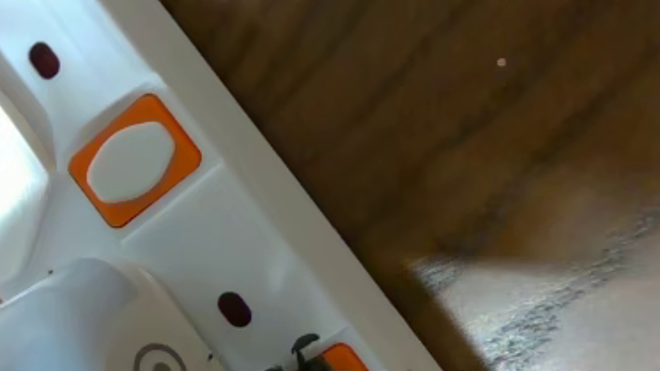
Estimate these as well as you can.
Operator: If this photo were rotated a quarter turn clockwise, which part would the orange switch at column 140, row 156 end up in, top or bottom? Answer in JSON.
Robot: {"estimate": "top"}
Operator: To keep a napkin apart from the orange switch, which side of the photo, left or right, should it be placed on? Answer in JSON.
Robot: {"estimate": "right"}
